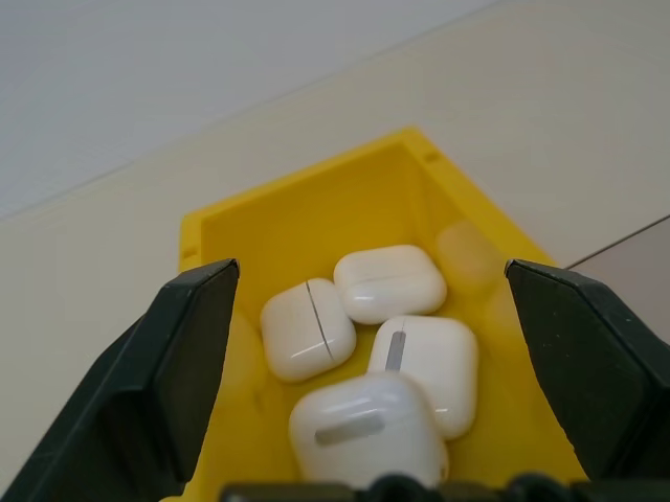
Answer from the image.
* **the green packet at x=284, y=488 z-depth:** Not in this picture
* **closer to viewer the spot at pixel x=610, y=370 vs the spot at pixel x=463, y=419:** The spot at pixel x=610, y=370
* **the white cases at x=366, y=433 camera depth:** 0.136 m
